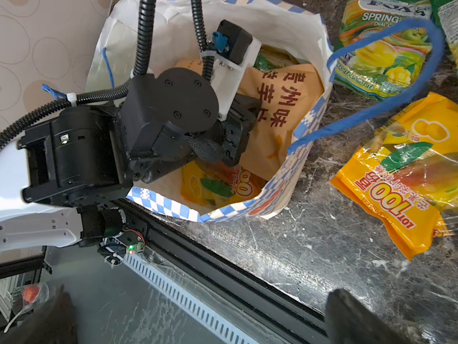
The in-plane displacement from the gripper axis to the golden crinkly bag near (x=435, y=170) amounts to 276 mm to the right and 64 mm down.
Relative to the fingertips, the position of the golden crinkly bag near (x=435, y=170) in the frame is higher.
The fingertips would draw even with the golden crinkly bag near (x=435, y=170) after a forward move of 200 mm.
